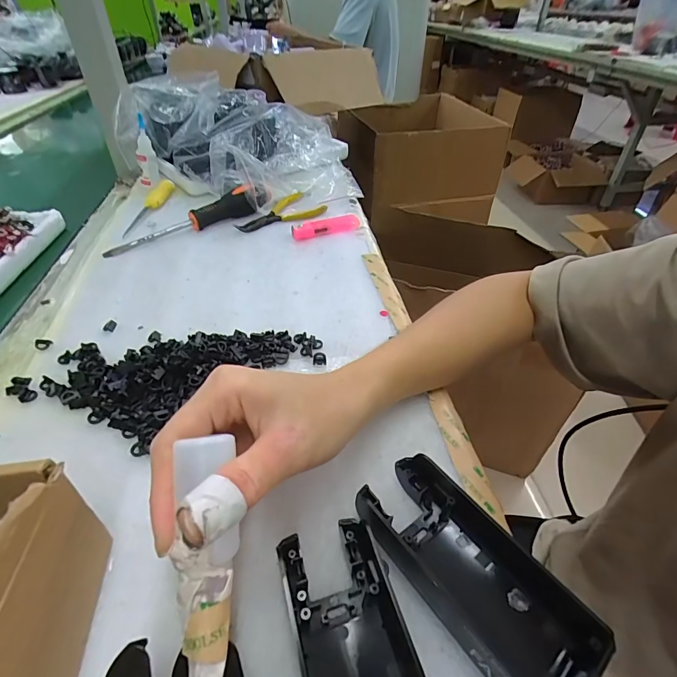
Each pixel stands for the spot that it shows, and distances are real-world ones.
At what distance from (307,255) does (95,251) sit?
0.735 ft

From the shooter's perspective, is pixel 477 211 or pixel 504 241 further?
pixel 477 211

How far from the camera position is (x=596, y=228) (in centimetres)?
155.1

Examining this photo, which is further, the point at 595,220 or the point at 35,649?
the point at 595,220

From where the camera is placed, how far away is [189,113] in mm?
546

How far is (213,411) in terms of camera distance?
6.74 inches

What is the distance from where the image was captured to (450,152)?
1.16 m

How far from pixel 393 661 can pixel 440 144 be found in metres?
1.19

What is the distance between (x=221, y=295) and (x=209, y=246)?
9.5cm

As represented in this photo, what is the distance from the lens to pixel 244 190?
454 mm

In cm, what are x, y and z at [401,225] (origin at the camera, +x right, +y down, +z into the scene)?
(17.3, -30.9, 106.8)

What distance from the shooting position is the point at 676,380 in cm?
24.9

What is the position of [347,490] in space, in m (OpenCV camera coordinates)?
(0.005, 0.086, 0.220)

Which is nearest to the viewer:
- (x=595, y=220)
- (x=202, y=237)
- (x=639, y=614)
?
(x=639, y=614)

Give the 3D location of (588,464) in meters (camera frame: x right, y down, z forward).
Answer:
(0.479, 0.241, 0.747)

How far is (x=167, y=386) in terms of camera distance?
0.871ft

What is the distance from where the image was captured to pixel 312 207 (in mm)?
503

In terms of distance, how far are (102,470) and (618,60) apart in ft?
6.46

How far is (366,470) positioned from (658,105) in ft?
7.83

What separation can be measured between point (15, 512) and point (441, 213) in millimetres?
1229

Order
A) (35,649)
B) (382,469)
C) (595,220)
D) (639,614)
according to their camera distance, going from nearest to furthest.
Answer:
(35,649) < (382,469) < (639,614) < (595,220)

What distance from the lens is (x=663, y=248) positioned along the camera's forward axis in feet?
0.77

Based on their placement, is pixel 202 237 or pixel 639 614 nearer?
pixel 639 614
